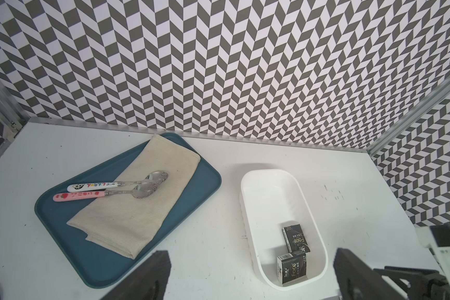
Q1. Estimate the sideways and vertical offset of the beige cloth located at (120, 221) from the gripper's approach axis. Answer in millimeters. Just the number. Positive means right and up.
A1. -239, -195

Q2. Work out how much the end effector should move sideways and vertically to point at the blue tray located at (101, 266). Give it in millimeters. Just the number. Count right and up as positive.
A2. -248, -232

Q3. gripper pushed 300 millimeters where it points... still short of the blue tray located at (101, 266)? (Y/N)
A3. N

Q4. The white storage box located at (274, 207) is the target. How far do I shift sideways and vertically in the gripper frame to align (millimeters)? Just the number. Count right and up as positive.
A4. 104, -262

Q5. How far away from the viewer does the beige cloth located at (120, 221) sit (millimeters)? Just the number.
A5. 355

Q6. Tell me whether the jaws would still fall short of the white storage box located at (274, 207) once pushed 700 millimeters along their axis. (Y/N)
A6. N

